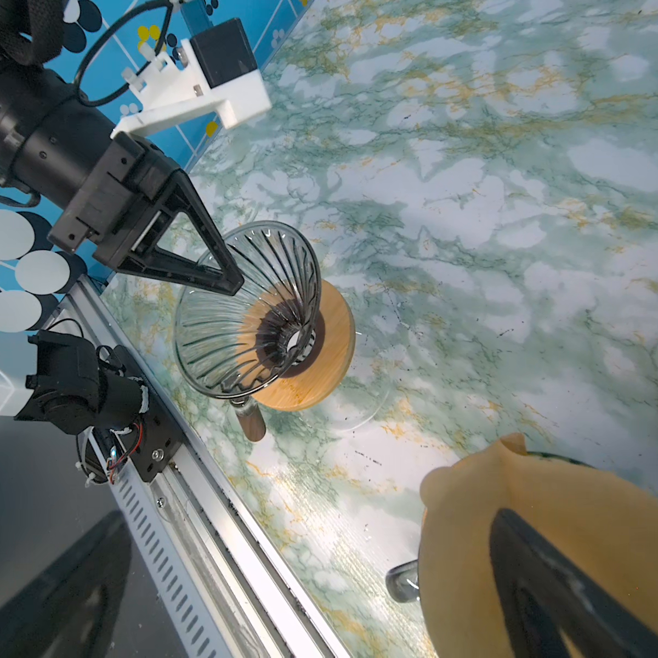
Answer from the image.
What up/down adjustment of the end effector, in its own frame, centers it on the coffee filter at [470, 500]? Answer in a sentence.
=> In gripper coordinates, the vertical correction needed to align with the coffee filter at [470, 500] is 41 mm down.
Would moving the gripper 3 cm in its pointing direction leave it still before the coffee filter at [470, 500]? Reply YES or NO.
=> YES
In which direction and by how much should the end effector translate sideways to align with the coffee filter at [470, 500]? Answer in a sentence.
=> The horizontal offset in the image from the tool tip to the coffee filter at [470, 500] is 67 mm to the right.
